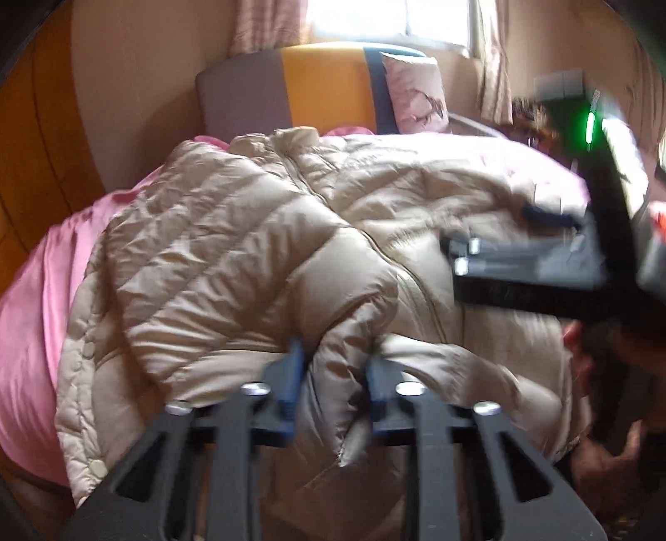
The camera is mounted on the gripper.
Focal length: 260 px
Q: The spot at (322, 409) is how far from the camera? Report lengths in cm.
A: 9.0cm.
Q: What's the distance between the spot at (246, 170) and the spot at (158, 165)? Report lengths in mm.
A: 1353mm.
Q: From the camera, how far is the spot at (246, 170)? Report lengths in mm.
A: 197mm.
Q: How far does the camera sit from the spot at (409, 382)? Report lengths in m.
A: 0.080m.
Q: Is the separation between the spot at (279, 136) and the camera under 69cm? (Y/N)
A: Y.
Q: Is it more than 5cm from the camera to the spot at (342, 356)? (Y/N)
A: Y.
